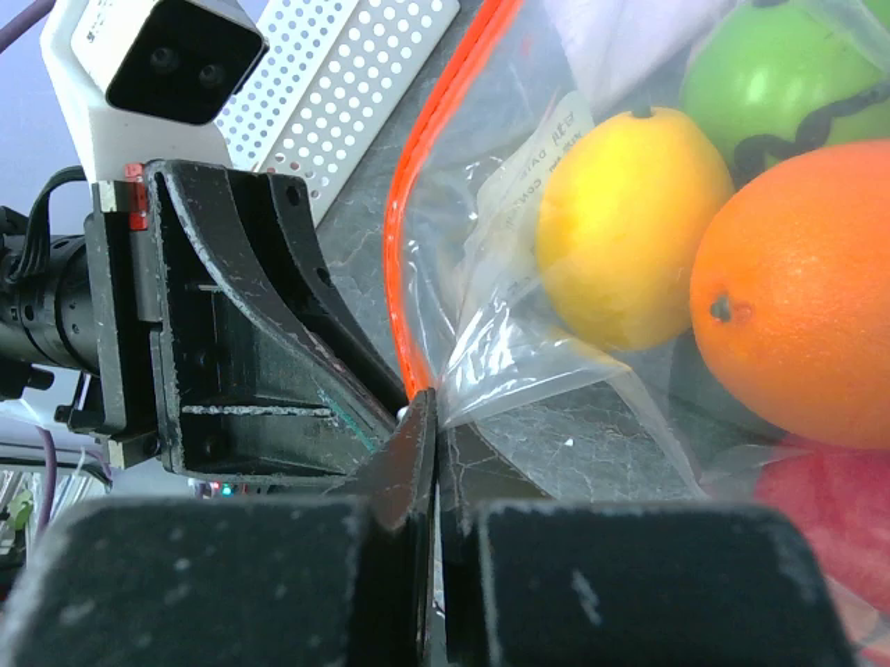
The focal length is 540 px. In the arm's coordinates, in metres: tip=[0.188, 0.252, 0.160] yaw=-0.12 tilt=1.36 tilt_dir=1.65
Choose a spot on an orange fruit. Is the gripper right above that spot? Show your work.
Orange fruit: pixel (789, 291)
Spot straight below the gripper: (655, 461)
Error right in the image ≈ 0.083 m
Error up in the image ≈ 0.016 m
Image right, in the arm's axes = (cos(yaw), sin(yaw)) = (cos(-0.12), sin(-0.12)) = (0.993, -0.120)
Image up, in the arm's axes = (-sin(yaw), cos(yaw)) = (0.120, 0.993)
Move = error right × image right + error up × image up = 0.083 × (0.993, -0.120) + 0.016 × (0.120, 0.993) = (0.084, 0.006) m
Goal = tip + move = (0.188, 0.252) + (0.084, 0.006) = (0.272, 0.258) m
Distance to move = √(0.084² + 0.006²) = 0.084 m
Lined up (within 0.02 m)? 0.084 ≥ 0.02, so no
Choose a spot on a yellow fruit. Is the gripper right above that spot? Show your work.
Yellow fruit: pixel (634, 195)
Spot straight below the gripper: (655, 461)
Error right in the image ≈ 0.053 m (measured parallel to the ground, though from here the point appears left of the landing spot)
Error up in the image ≈ 0.056 m
Image right, in the arm's axes = (cos(yaw), sin(yaw)) = (cos(-0.12), sin(-0.12)) = (0.993, -0.120)
Image up, in the arm's axes = (-sin(yaw), cos(yaw)) = (0.120, 0.993)
Move = error right × image right + error up × image up = 0.053 × (0.993, -0.120) + 0.056 × (0.120, 0.993) = (0.059, 0.049) m
Goal = tip + move = (0.188, 0.252) + (0.059, 0.049) = (0.247, 0.301) m
Distance to move = √(0.059² + 0.049²) = 0.077 m
Lined up (within 0.02 m)? 0.077 ≥ 0.02, so no
